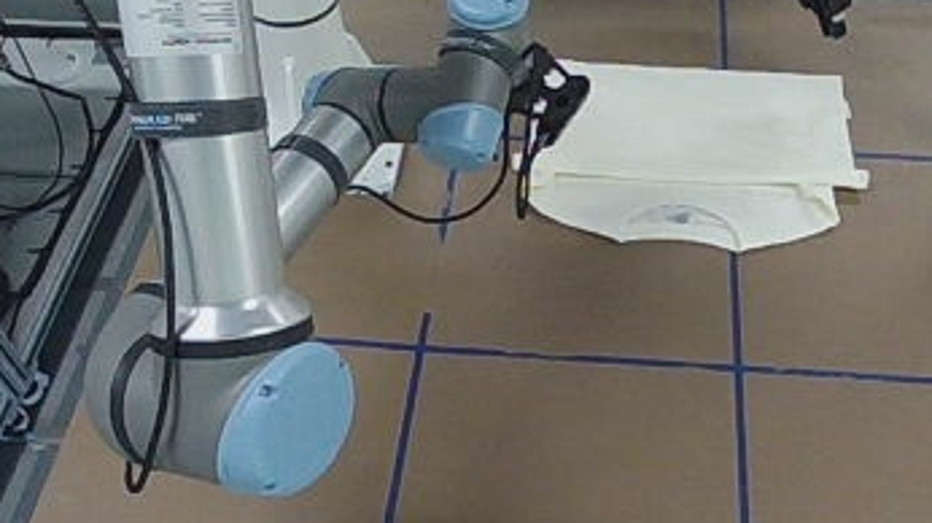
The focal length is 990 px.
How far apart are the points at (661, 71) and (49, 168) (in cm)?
166.2
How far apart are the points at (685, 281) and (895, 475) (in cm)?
36.7
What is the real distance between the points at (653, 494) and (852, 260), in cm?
46.4
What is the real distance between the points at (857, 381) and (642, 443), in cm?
28.6
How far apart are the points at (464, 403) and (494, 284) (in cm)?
19.1
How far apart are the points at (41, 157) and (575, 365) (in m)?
1.877
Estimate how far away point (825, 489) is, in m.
1.144
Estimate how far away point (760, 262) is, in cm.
133.6
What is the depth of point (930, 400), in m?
1.213
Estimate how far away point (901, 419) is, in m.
1.193
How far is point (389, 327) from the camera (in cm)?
127.4
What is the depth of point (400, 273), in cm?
132.6
